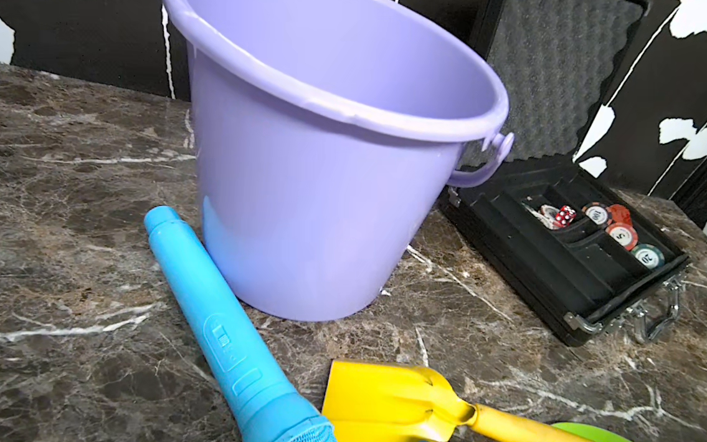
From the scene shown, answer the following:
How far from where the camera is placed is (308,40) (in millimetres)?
357

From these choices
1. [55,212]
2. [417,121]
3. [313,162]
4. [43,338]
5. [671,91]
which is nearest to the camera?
[417,121]

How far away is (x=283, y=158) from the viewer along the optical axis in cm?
22.3

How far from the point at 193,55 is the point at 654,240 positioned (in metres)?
0.595

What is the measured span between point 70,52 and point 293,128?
16.07 inches

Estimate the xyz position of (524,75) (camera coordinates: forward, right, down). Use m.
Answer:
(0.476, 0.194, -0.152)

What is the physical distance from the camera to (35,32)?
0.474 metres

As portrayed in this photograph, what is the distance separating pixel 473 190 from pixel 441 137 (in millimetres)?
293

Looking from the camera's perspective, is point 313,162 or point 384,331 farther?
point 384,331

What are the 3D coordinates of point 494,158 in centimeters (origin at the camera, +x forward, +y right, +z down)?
(24.2, 8.2, -3.3)

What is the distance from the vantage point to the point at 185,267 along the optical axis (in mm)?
291

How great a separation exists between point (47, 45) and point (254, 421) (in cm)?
45.9

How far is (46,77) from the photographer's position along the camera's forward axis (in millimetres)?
459

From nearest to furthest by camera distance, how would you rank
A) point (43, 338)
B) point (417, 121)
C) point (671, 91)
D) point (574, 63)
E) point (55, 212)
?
point (417, 121)
point (43, 338)
point (55, 212)
point (574, 63)
point (671, 91)

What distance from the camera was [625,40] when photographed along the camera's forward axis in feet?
1.834

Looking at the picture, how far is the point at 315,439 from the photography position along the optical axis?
210 millimetres

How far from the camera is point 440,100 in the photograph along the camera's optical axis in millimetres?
334

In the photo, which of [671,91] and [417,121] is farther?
[671,91]

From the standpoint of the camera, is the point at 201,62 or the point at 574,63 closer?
the point at 201,62

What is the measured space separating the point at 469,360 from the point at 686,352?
0.290 meters

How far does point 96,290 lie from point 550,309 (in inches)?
14.73

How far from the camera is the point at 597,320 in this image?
367mm

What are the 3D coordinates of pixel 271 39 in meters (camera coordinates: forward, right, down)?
(0.343, -0.061, -0.128)
